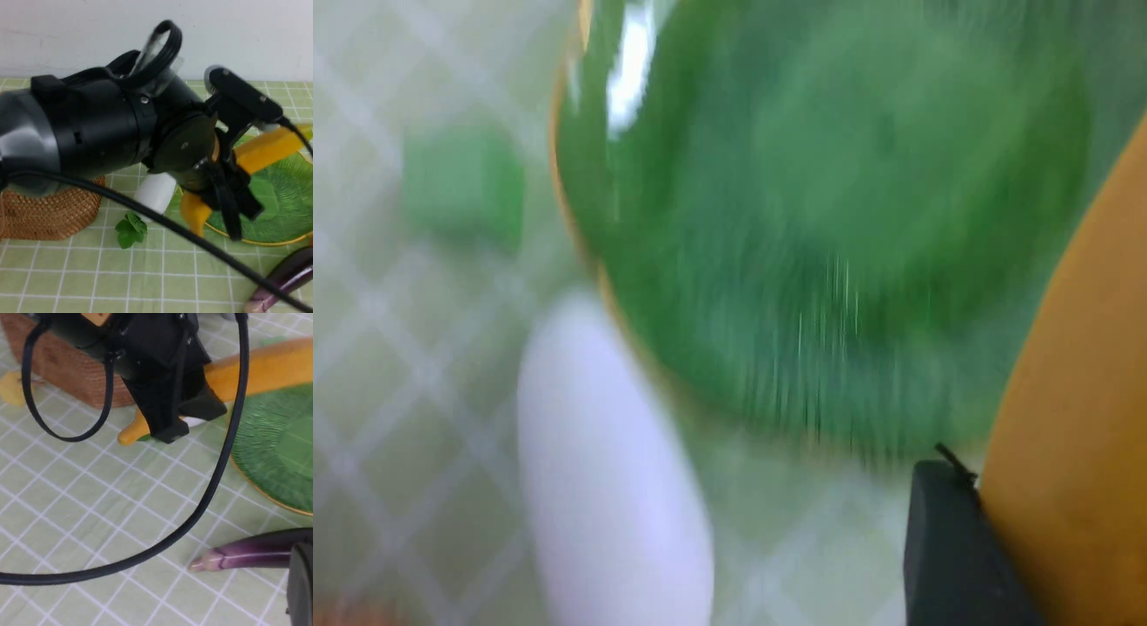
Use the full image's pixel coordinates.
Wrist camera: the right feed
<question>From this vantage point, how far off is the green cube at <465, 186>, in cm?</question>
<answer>Approximately 28.2 centimetres</answer>
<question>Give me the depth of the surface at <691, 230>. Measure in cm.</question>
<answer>Approximately 28.6 centimetres</answer>
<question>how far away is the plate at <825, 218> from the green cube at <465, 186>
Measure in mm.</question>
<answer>Approximately 127 millimetres</answer>
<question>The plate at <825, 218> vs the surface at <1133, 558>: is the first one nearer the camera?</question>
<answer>No</answer>
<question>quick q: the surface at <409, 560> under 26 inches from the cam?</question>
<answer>Yes</answer>
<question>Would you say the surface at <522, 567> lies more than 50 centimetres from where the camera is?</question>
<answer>No</answer>
